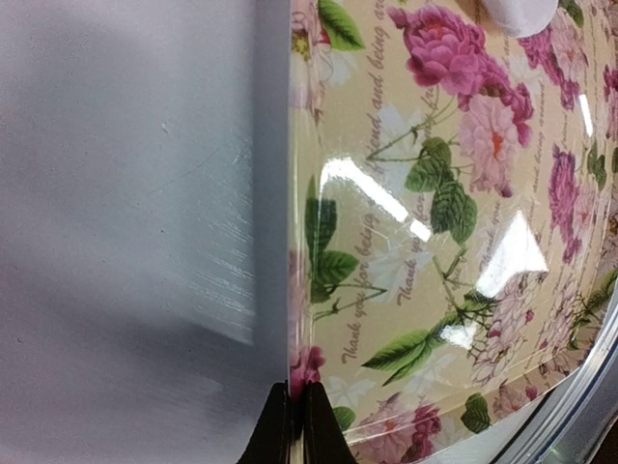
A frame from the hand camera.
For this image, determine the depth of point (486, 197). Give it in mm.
102 mm
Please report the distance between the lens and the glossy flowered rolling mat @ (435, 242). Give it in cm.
10.0 cm
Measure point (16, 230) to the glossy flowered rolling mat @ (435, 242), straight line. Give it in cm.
12.4 cm
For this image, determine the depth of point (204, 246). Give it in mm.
82 mm
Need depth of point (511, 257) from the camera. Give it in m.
0.114 m
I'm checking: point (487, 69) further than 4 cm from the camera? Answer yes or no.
yes
